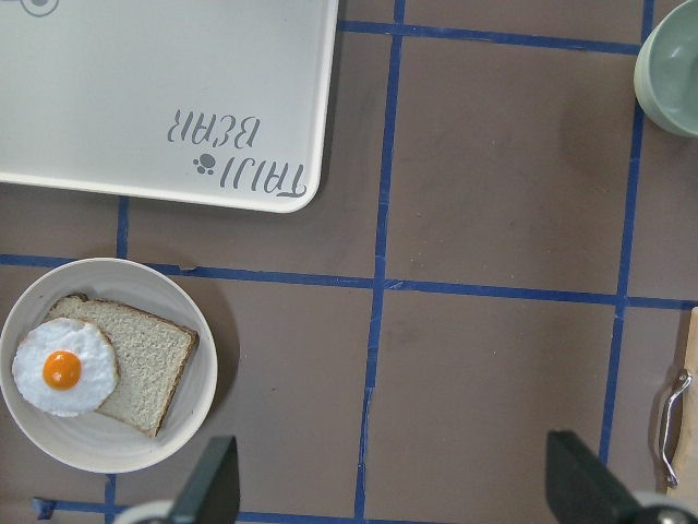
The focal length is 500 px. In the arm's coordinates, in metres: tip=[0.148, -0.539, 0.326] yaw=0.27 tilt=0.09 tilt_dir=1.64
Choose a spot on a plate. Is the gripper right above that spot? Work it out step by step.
Plate: pixel (91, 442)
Spot straight below the gripper: (359, 320)
Error right in the image ≈ -0.256 m
Error up in the image ≈ -0.112 m
Image right, in the arm's axes = (cos(yaw), sin(yaw)) = (cos(0.27), sin(0.27)) = (0.964, 0.267)
Image up, in the arm's axes = (-sin(yaw), cos(yaw)) = (-0.267, 0.964)
Move = error right × image right + error up × image up = -0.256 × (0.964, 0.267) + (-0.112) × (-0.267, 0.964) = (-0.217, -0.176) m
Target = tip + move = (0.148, -0.539) + (-0.217, -0.176) = (-0.069, -0.715) m
Length of the move = √((-0.217)² + (-0.176)²) = 0.279 m
Lined up (within 0.02 m)? 0.279 ≥ 0.02, so no
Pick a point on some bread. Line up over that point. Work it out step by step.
Bread: pixel (154, 348)
Spot straight below the gripper: (359, 320)
Error right in the image ≈ -0.190 m
Error up in the image ≈ -0.021 m
Image right, in the arm's axes = (cos(yaw), sin(yaw)) = (cos(0.27), sin(0.27)) = (0.964, 0.267)
Image up, in the arm's axes = (-sin(yaw), cos(yaw)) = (-0.267, 0.964)
Move = error right × image right + error up × image up = -0.190 × (0.964, 0.267) + (-0.021) × (-0.267, 0.964) = (-0.178, -0.071) m
Target = tip + move = (0.148, -0.539) + (-0.178, -0.071) = (-0.030, -0.610) m
Length of the move = √((-0.178)² + (-0.071)²) = 0.192 m
Lined up before moving (within 0.02 m)? 0.192 ≥ 0.02, so no
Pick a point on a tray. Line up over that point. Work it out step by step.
Tray: pixel (182, 100)
Spot straight below the gripper: (359, 320)
Error right in the image ≈ -0.162 m
Error up in the image ≈ 0.209 m
Image right, in the arm's axes = (cos(yaw), sin(yaw)) = (cos(0.27), sin(0.27)) = (0.964, 0.267)
Image up, in the arm's axes = (-sin(yaw), cos(yaw)) = (-0.267, 0.964)
Move = error right × image right + error up × image up = -0.162 × (0.964, 0.267) + 0.209 × (-0.267, 0.964) = (-0.212, 0.158) m
Target = tip + move = (0.148, -0.539) + (-0.212, 0.158) = (-0.064, -0.381) m
Length of the move = √((-0.212)² + 0.158²) = 0.264 m
Lined up before moving (within 0.02 m)? 0.264 ≥ 0.02, so no
